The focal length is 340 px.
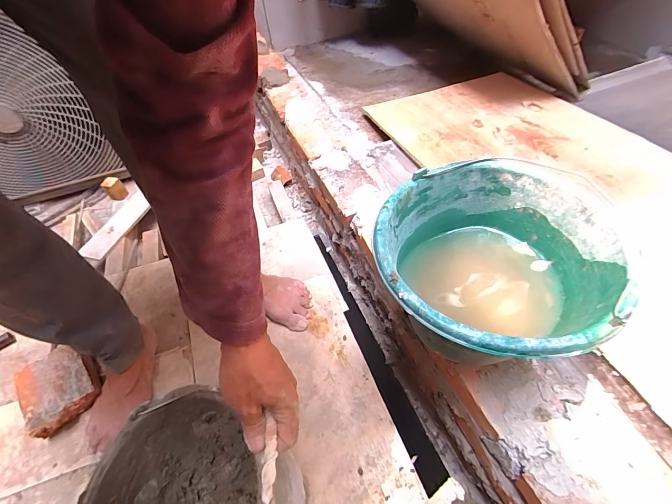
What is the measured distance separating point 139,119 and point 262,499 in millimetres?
339

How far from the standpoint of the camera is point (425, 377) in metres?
0.569

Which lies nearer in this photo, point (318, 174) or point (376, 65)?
point (318, 174)

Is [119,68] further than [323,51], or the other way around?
[323,51]

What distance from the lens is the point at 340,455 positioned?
0.531 m

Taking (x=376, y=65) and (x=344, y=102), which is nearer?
(x=344, y=102)

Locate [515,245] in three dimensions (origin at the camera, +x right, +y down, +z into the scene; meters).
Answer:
(0.259, -0.010, 0.497)

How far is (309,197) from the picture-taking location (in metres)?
0.965

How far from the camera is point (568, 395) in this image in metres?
0.512

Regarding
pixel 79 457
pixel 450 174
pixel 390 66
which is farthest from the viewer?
pixel 390 66

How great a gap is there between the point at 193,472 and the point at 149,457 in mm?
63

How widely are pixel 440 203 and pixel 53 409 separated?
2.217 feet

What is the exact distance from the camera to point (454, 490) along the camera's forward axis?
489 mm

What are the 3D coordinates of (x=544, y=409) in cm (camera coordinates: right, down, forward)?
(25.9, 19.6, 42.9)

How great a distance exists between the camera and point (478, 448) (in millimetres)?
483

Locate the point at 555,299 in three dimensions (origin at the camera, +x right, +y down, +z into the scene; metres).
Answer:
(0.284, 0.061, 0.447)

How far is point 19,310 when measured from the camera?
411mm

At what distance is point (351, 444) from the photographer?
1.780 ft

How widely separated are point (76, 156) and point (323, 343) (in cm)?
88.6

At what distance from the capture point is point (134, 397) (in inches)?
22.15

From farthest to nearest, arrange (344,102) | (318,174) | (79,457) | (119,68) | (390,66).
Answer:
(390,66) → (344,102) → (318,174) → (79,457) → (119,68)

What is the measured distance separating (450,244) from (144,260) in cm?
70.5

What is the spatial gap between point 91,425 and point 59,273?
0.281 meters
